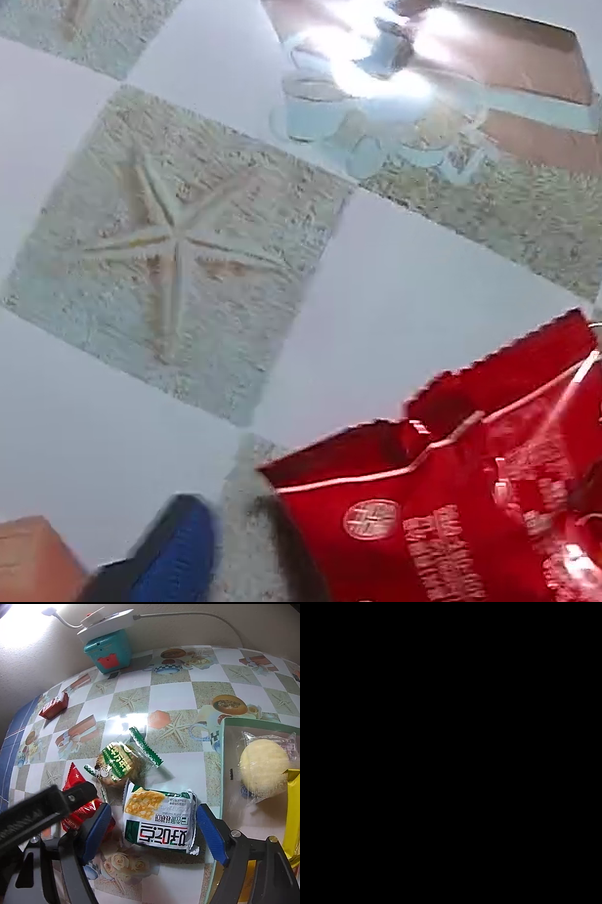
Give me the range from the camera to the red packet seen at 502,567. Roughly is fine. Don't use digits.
nine centimetres
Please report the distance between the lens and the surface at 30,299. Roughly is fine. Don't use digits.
thirteen centimetres
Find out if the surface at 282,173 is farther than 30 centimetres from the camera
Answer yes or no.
no
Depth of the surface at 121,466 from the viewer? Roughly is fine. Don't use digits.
twelve centimetres
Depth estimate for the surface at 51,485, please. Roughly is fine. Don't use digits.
twelve centimetres
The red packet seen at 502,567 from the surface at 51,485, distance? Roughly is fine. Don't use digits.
nine centimetres
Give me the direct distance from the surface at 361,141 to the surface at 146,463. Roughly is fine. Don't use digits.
nine centimetres
